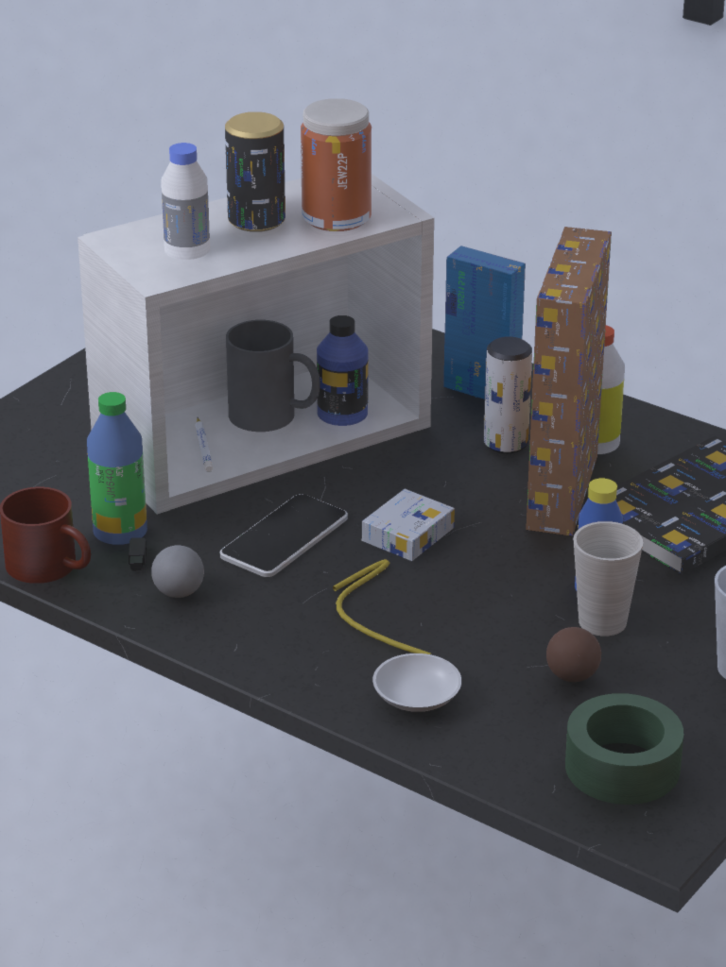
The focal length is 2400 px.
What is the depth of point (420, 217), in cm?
275.8
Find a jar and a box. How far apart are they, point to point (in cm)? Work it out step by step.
Jar: pixel (336, 164), depth ≈ 267.7 cm
Box: pixel (407, 524), depth ≈ 268.0 cm
Gap in the image plane ≈ 40.9 cm
Depth gap = 268.0 − 267.7 = 0.3 cm
Total distance = √(gap in the image plane² + depth gap²) = √(40.9² + 0.3²) = 40.9 cm
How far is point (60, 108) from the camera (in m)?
5.443
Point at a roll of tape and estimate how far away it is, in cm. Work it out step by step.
Position in the image: (618, 768)
Opposite edges: (566, 745), (682, 752)
Size in the image = √((682 − 566)² + (752 − 745)²) = 116 px
True size ≈ 11.2 cm
Depth = focal length × true size / size in the image = 2400 × 11.2 / 116 = 231.7 cm
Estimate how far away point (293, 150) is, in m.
5.252
